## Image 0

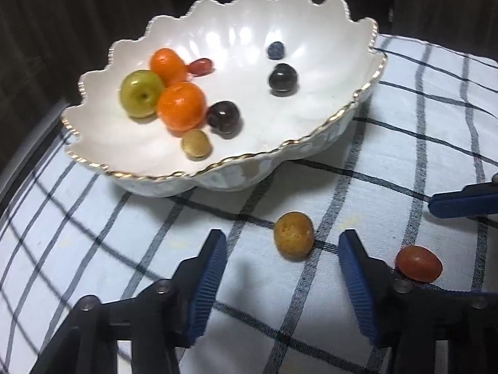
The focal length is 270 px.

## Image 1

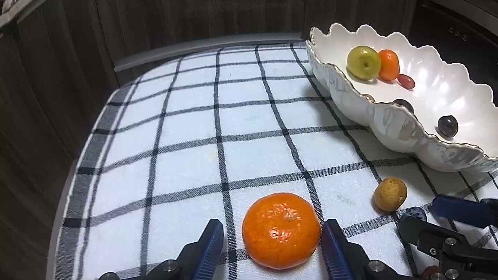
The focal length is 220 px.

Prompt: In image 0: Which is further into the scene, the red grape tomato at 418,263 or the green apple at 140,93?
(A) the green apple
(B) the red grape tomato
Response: A

